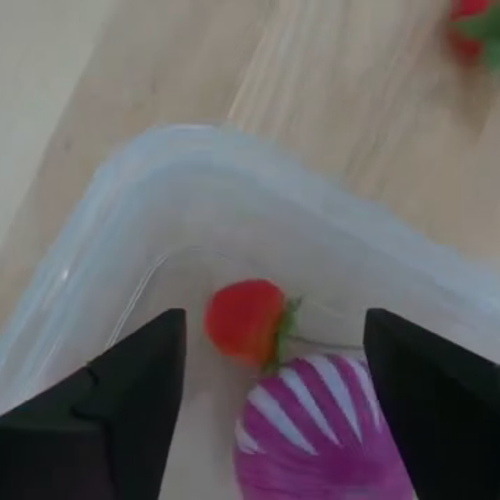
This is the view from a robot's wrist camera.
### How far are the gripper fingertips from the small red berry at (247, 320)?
That's about 0.036 m.

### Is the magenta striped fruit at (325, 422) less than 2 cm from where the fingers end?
No

